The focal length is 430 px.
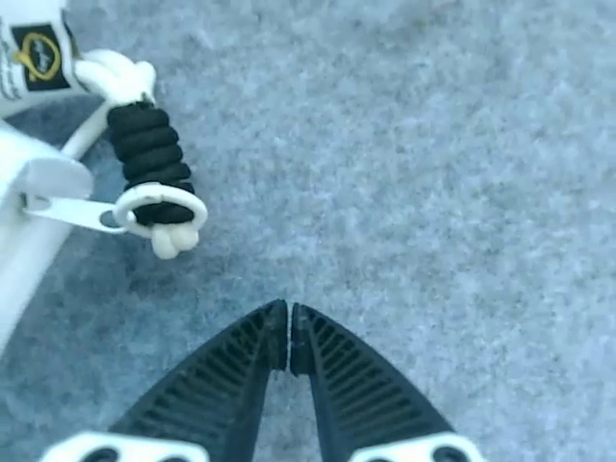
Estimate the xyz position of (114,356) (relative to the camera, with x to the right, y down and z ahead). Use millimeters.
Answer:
(-62, 38, 131)

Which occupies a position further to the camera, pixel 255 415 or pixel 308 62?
pixel 308 62

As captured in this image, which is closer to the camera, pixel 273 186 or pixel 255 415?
pixel 255 415

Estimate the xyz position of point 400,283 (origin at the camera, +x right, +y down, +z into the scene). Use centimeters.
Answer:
(2.4, 1.5, 12.7)

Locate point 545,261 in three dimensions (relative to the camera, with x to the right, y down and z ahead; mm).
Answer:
(65, 9, 125)

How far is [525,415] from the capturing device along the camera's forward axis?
122 millimetres

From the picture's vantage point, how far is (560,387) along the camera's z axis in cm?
12.2

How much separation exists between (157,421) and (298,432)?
0.056 meters

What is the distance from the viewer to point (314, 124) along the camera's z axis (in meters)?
0.132

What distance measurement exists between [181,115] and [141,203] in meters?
0.044

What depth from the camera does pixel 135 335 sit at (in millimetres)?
131

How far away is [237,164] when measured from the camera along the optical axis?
132mm

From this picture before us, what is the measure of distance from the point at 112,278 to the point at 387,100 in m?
0.099

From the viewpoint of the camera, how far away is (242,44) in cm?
13.5

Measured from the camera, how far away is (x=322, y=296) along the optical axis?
12.8 cm

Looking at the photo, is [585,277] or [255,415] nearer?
[255,415]

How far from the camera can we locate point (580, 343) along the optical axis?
0.402ft

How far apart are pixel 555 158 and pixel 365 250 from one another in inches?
2.42

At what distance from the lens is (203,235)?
0.431 feet

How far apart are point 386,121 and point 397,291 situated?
51 millimetres

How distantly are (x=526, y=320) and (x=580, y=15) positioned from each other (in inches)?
3.63
